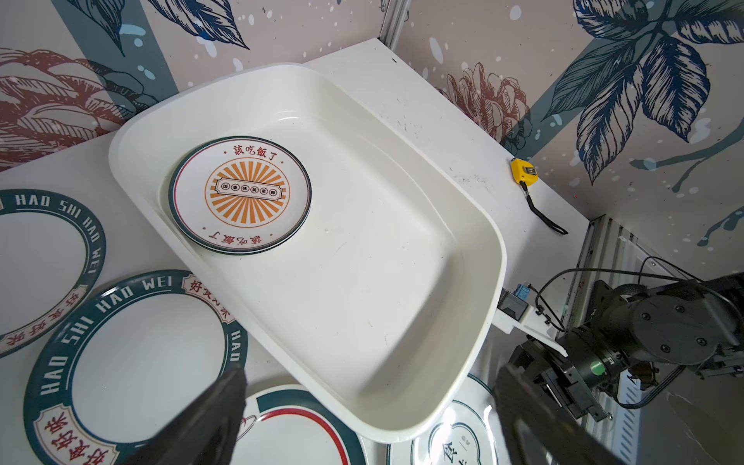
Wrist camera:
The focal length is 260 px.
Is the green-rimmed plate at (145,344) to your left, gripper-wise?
Yes.
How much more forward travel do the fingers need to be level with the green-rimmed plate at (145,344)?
0.13 metres.
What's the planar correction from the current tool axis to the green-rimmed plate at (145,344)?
0.24 metres to the left and 0.14 metres down.
